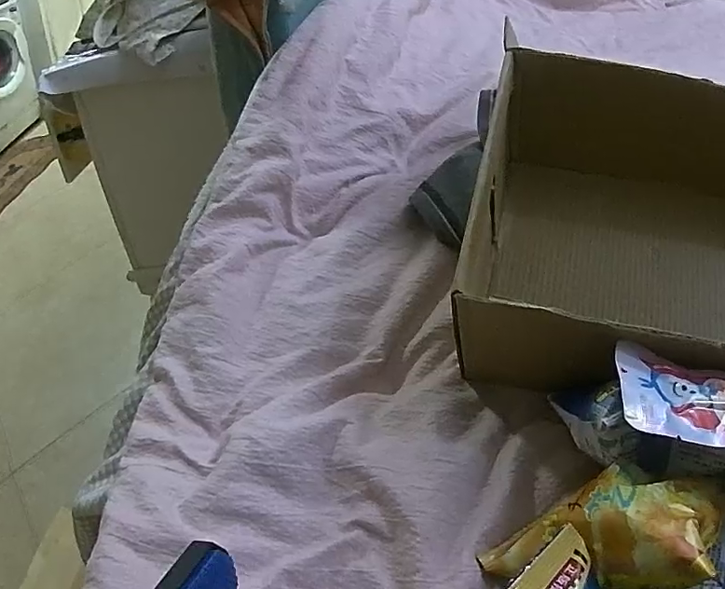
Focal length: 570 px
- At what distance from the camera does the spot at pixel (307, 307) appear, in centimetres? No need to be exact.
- ~38 cm
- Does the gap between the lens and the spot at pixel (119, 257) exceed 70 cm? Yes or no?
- Yes
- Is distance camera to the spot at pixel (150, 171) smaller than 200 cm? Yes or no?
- Yes
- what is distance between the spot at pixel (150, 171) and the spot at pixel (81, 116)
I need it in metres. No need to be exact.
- ~0.16 m
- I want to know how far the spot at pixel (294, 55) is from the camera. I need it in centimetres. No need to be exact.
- ~51 cm
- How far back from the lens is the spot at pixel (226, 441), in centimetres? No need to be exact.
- ~29 cm
